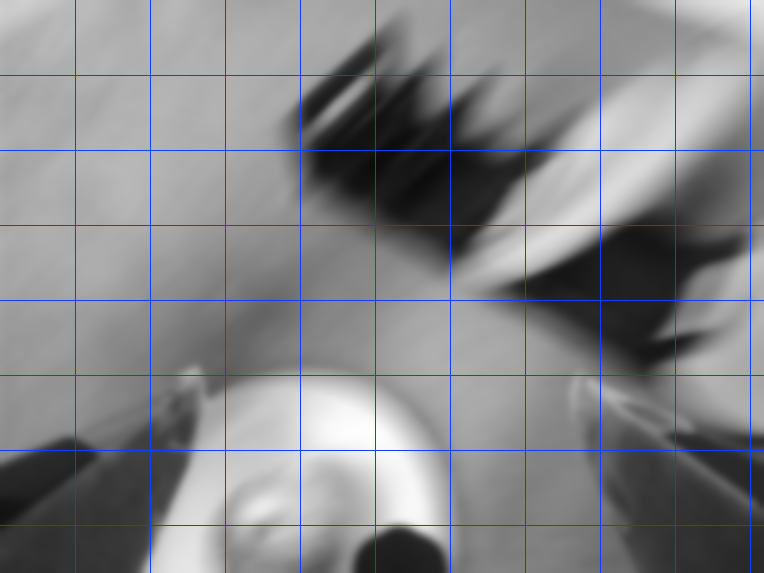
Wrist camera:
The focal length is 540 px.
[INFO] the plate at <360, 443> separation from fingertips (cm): 23.5
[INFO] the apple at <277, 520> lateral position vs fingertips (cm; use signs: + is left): +5.7
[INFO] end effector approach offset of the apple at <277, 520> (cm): 9.5
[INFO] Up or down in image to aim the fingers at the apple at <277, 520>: down
